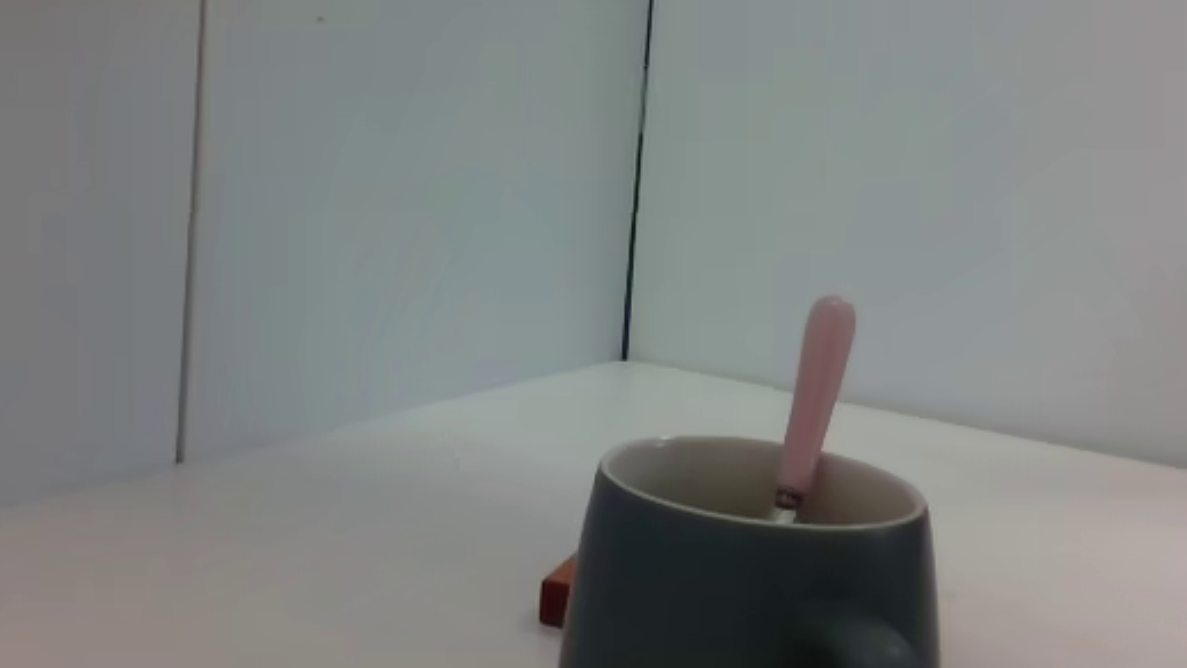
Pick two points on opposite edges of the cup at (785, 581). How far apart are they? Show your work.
Actual size ≈ 8.1 cm
Opposite edges: (575, 581), (934, 581)
Size in the image = 934 − 575 = 359 px
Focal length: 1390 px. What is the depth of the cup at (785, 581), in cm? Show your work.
Distance = focal length × actual size ÷ size in the image = 1390 × 8.1 ÷ 359 = 31.4 cm
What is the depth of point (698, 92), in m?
0.937
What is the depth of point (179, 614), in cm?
46.7
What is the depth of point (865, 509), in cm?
34.2
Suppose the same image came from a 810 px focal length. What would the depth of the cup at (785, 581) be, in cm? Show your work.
Distance = focal length × actual size ÷ size in the image = 810 × 8.1 ÷ 359 = 18.3 cm
